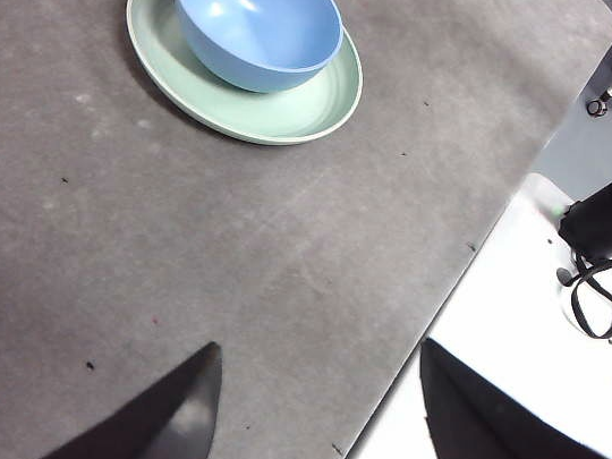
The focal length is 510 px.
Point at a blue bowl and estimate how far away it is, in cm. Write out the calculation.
Pixel: (260, 20)
Endpoints: (180, 26), (341, 26)
Size in pixels = 341 - 180 = 161 px
True size: about 13.6 cm
Distance from the camera = focal length * true size / size in pixels = 510 * 13.6 / 161 = 43.1 cm
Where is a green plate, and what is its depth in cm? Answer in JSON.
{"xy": [305, 112], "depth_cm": 45.0}
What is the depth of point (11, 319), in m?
0.286
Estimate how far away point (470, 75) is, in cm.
58.9
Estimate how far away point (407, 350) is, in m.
0.386
